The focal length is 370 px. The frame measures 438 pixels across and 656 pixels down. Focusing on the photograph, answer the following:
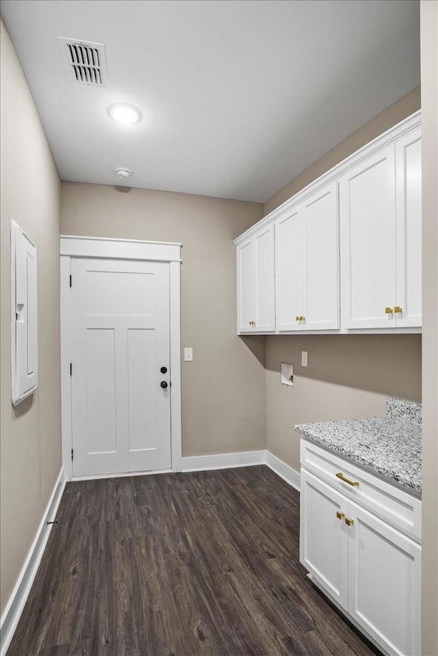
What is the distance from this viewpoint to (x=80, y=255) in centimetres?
341

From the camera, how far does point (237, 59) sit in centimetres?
189

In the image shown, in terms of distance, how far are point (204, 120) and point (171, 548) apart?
2.74 metres

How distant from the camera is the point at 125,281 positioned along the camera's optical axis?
11.6 feet

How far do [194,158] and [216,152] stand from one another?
0.69 ft

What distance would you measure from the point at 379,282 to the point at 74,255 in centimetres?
264

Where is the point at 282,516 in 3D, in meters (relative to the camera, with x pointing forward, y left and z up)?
(2.71, -0.46, -1.36)

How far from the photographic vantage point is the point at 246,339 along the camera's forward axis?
3.87 m

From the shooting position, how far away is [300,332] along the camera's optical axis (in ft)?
8.57

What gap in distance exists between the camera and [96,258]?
11.4 ft

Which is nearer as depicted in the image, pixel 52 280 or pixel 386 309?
pixel 386 309

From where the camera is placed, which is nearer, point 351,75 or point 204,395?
point 351,75

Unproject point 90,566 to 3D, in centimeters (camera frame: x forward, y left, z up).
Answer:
(215, 74, -137)

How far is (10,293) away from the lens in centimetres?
171

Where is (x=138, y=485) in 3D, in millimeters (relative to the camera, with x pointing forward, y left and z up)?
(3281, 706, -1384)

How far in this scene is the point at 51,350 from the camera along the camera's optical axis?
113 inches

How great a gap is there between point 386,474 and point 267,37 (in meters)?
2.00

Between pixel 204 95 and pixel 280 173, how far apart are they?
1.23 metres

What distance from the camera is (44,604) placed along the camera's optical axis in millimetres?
1849

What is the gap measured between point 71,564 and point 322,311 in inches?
83.2

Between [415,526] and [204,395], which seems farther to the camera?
[204,395]

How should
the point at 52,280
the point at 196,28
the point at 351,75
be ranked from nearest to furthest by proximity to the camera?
the point at 196,28
the point at 351,75
the point at 52,280

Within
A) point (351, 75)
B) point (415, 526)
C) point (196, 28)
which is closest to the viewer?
point (415, 526)
